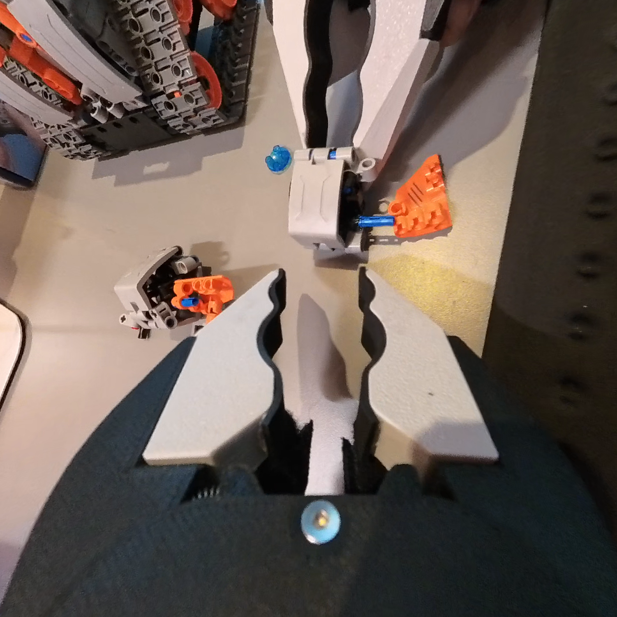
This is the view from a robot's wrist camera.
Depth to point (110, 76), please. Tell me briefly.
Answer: That's 6.6 in.
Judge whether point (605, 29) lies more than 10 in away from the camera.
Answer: no
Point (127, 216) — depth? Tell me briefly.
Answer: 9.7 in from the camera.
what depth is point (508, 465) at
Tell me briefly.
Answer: Estimated at 2.3 in.
